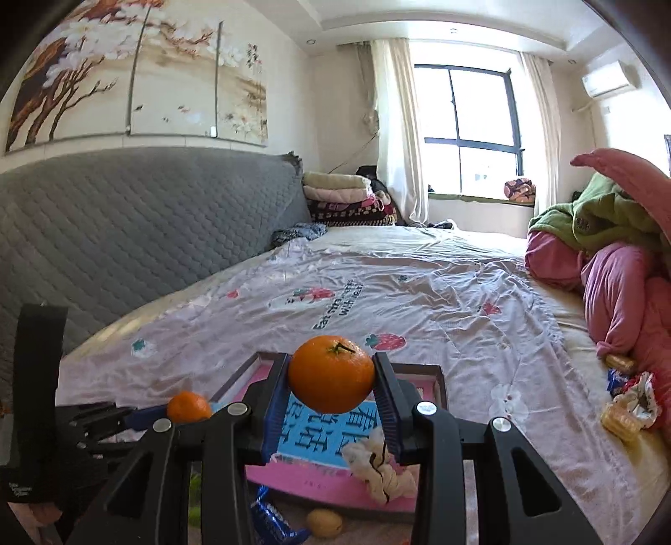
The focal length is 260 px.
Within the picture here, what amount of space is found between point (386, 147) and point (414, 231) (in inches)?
52.95

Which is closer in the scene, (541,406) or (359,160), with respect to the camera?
(541,406)

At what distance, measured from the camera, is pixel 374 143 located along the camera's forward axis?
237.5cm

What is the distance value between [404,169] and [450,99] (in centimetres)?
156.0

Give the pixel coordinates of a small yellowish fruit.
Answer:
(323,522)

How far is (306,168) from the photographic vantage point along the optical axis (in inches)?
93.11

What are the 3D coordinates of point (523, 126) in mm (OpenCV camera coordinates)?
(2446, -2146, 2096)

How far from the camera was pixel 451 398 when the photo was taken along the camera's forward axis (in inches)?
12.33

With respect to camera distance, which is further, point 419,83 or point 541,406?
point 419,83

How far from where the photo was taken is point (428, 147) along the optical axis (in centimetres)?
279.5

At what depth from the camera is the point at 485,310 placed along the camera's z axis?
51.0 cm

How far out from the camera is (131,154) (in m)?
0.608

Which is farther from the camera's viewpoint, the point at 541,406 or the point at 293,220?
the point at 293,220

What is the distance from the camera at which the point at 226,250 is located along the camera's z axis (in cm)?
106.9

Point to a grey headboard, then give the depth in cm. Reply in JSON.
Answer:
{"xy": [126, 234], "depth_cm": 61.0}

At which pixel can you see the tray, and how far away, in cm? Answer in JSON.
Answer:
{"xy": [440, 377], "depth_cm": 32.3}

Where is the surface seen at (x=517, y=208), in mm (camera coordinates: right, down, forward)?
(2027, -937, 2186)

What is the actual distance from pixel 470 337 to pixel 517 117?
368.1 cm

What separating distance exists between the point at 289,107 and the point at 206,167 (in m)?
1.500

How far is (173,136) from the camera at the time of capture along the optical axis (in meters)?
0.918
